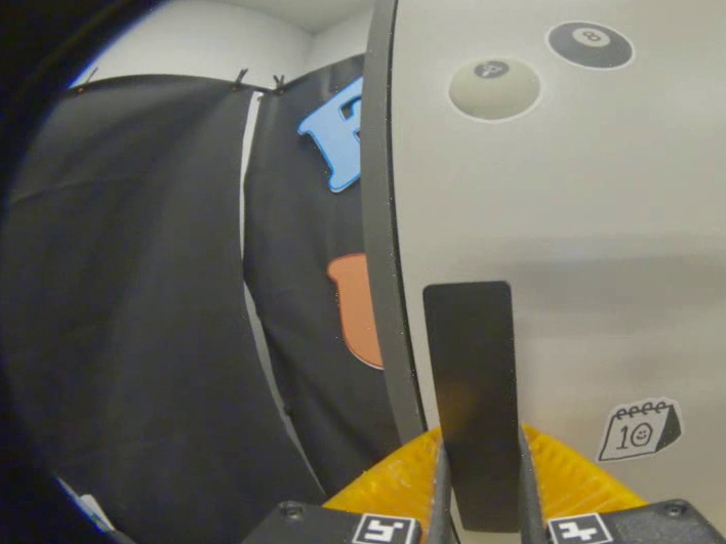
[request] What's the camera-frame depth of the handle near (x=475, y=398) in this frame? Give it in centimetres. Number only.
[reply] 10.8
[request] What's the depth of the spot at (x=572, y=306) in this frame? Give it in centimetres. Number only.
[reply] 11.8
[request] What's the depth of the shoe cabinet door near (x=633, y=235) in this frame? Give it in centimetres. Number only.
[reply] 10.5
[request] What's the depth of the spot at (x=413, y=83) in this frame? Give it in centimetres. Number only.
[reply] 15.2
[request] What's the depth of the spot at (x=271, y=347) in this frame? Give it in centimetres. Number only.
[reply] 91.9
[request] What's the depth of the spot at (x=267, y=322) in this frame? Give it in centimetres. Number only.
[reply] 92.5
